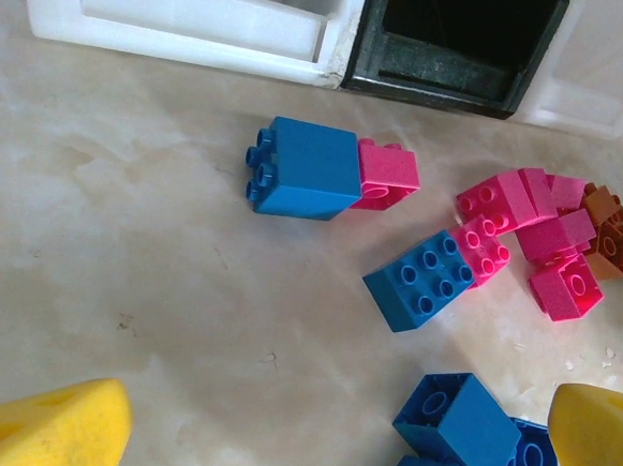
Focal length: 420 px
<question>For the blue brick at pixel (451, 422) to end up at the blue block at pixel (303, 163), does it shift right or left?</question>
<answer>Left.</answer>
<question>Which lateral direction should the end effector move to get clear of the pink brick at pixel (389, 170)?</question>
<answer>Left.</answer>
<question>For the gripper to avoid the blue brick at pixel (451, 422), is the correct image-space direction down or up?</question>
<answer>Up.</answer>
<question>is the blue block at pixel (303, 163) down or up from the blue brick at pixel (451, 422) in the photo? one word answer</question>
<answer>Up.</answer>
